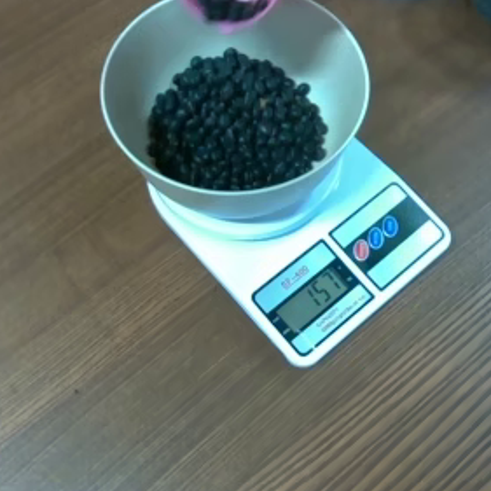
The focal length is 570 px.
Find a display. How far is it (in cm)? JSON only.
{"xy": [325, 290], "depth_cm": 39.0}
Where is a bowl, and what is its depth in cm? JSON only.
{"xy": [301, 39], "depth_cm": 39.6}
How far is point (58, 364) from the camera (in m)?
0.394
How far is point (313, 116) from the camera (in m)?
0.405
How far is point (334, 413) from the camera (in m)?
0.380
